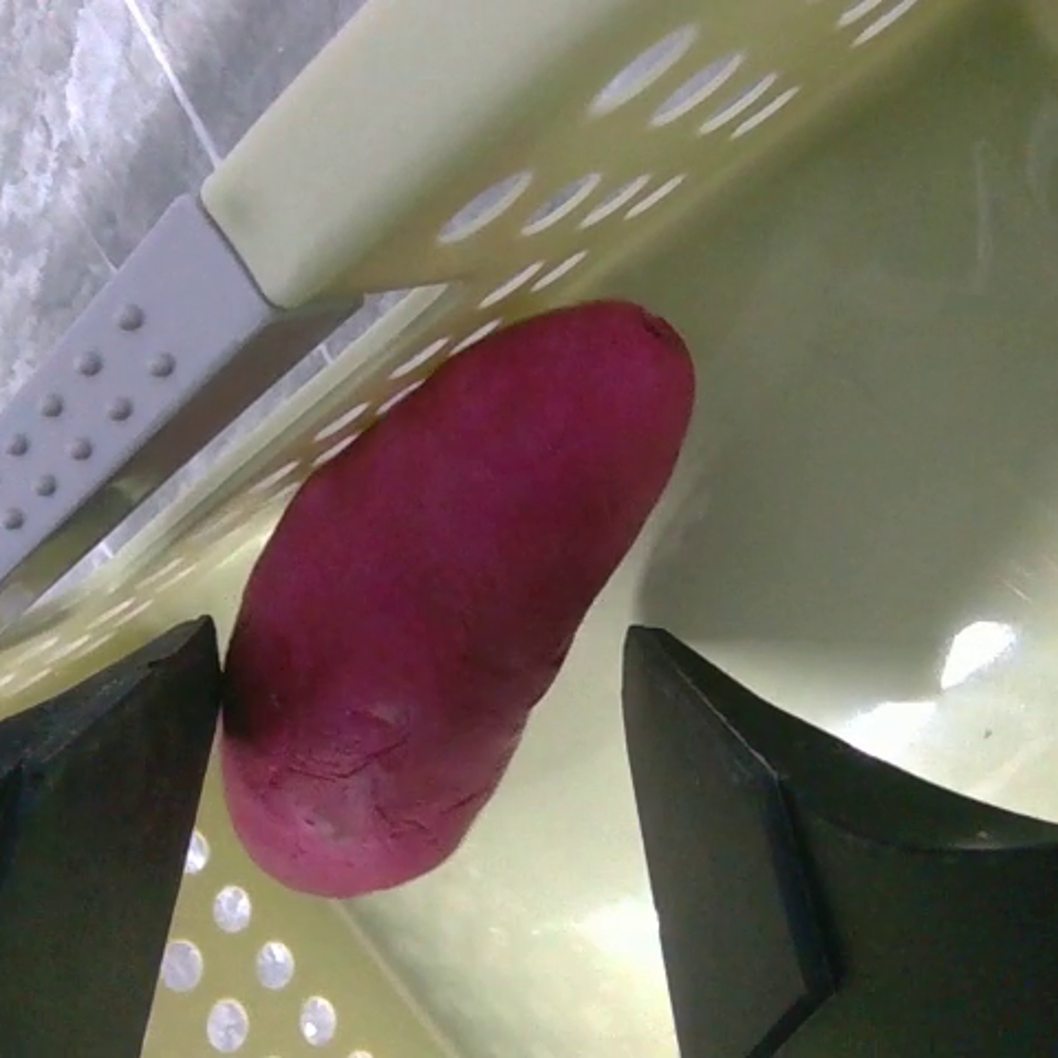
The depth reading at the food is 118 millimeters.
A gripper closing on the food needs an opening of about 42 millimeters.
